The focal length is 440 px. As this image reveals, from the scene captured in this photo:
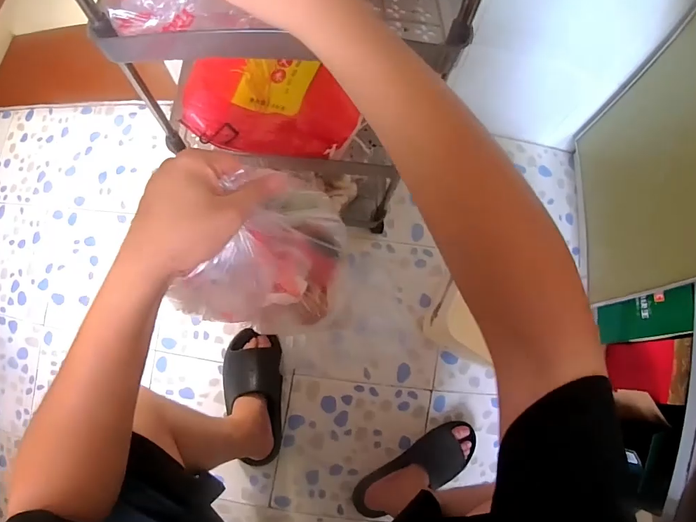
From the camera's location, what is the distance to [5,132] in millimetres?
908

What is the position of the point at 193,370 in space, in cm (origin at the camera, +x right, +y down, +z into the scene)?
(-31.6, 23.3, 84.9)

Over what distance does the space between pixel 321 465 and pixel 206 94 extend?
73.3 cm

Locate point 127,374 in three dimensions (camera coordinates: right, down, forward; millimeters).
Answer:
(-154, 84, 275)

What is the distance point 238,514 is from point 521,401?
75.3cm

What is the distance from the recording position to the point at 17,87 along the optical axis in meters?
0.934

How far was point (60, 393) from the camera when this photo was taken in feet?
0.819

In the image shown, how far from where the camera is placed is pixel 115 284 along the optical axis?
265 mm

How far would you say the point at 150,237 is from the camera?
0.273m

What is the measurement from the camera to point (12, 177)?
2.925 feet

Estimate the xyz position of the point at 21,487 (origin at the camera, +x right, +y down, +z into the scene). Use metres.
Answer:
(-0.235, 0.183, 0.229)

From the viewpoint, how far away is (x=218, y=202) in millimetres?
300

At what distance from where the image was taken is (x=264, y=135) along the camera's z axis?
0.611 meters

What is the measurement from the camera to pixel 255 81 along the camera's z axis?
0.630 meters

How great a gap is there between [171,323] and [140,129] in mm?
497
